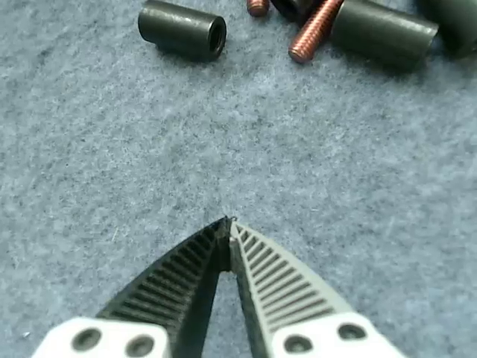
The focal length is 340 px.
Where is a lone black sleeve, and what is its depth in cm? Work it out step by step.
Location: (182, 27)
Endpoints: (138, 20), (224, 42)
Apparent span = √((224 - 138)² + (42 - 20)²) = 89 px
True span ≈ 3.8 cm
Depth = focal length · true span / apparent span = 340 · 3.8 / 89 = 14.5 cm
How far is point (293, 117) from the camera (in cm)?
14.2
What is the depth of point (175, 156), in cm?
15.1
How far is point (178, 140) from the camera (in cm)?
15.1
